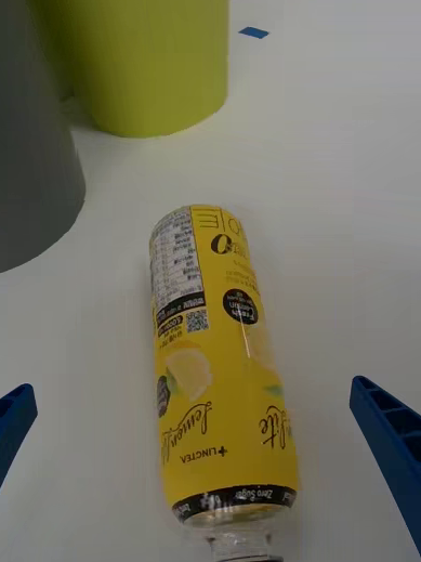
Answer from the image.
Prompt: Depth estimate for the PET bottle at (x=215, y=353), please.
Response: 19.9 cm

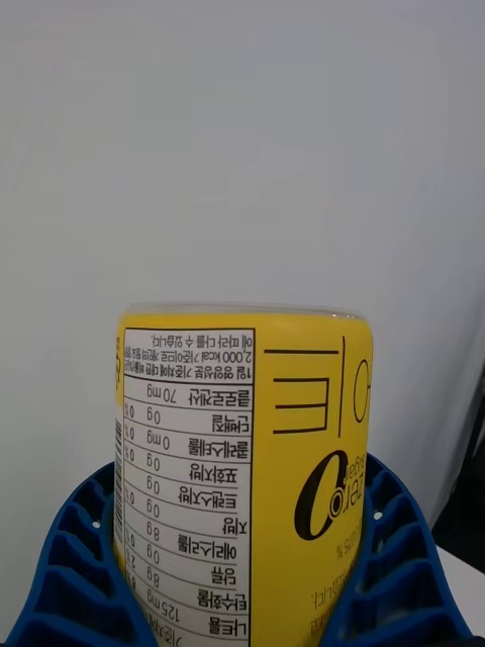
Prompt: Depth estimate for the spot at (x=217, y=149), please.
Response: 31.1 cm

